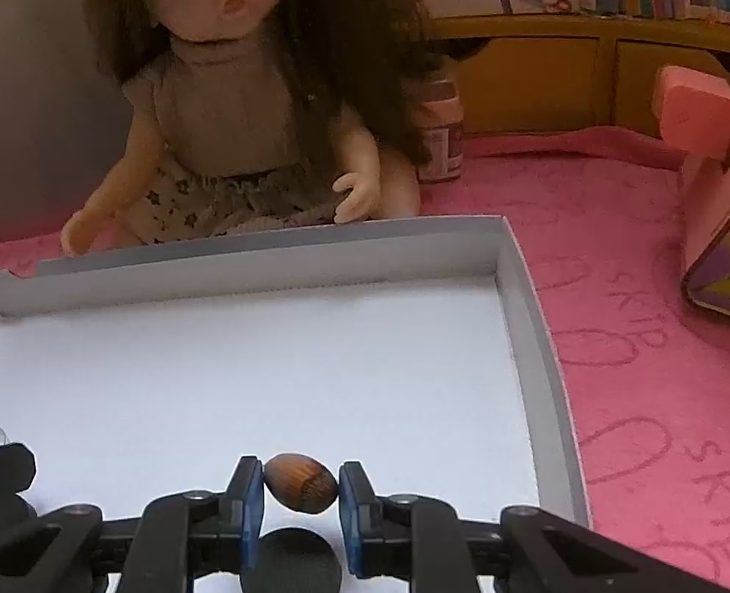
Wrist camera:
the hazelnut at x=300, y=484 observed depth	134 millimetres
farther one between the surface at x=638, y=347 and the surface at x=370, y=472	the surface at x=638, y=347
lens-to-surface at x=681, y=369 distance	212 millimetres
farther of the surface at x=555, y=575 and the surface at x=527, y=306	the surface at x=527, y=306
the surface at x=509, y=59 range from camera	331 millimetres
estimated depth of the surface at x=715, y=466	175 millimetres
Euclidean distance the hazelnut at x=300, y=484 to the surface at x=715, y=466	162 millimetres
